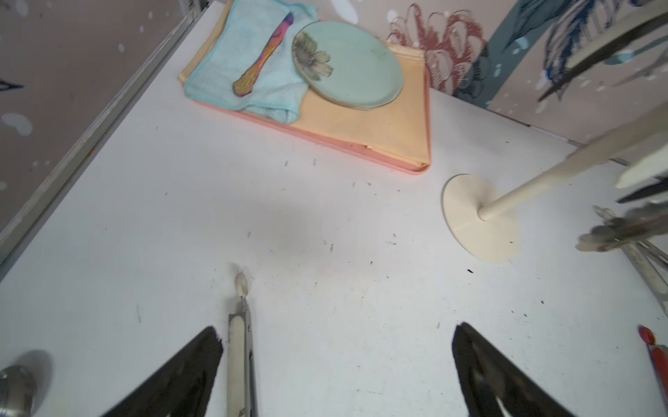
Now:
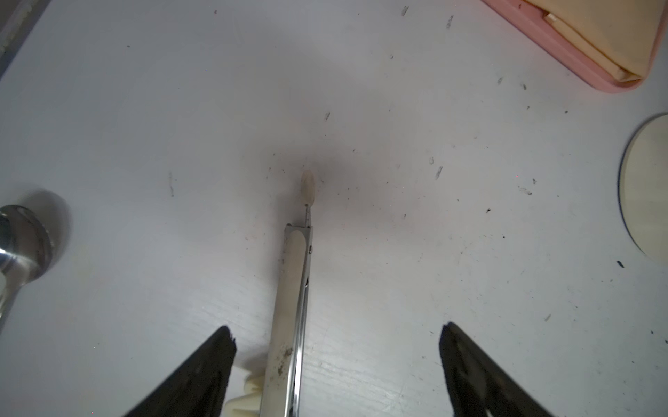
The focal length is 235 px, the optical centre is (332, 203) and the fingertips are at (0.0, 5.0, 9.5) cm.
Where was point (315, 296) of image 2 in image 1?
[261, 366]
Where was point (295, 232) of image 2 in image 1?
[235, 317]
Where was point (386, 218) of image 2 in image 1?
[303, 289]
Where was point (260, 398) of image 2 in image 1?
out of view
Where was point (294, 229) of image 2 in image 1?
[234, 316]
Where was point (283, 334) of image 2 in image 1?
[236, 399]
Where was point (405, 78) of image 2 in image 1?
[295, 198]
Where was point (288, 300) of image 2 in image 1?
[237, 371]
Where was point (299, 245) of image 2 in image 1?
[239, 326]
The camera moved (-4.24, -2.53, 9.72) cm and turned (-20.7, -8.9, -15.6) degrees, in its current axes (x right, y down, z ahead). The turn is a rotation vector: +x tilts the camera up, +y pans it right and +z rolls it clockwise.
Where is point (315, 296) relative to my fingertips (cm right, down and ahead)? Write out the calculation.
In image 1: (261, 366)
Lens distortion: small, but non-square pixels can throw off triangulation
Depth ~ 17.3 cm
Right of the camera ~ -1.2 cm
Down from the camera ~ 6.4 cm
Offset = (right, down, depth) - fingertips = (-1.2, 6.4, 17.3) - (0.0, 5.0, 9.5) = (-1.2, 1.4, 7.8) cm
Between the fingers? no
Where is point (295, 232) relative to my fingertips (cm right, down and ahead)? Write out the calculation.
In image 1: (235, 317)
Lens distortion: small, but non-square pixels can throw off triangulation
Depth ~ 15.0 cm
Right of the camera ~ -2.4 cm
Down from the camera ~ 1.7 cm
Offset = (right, down, depth) - fingertips = (-2.4, 1.7, 15.0) - (0.0, 5.0, 9.5) = (-2.4, -3.3, 5.5) cm
Between the fingers? no
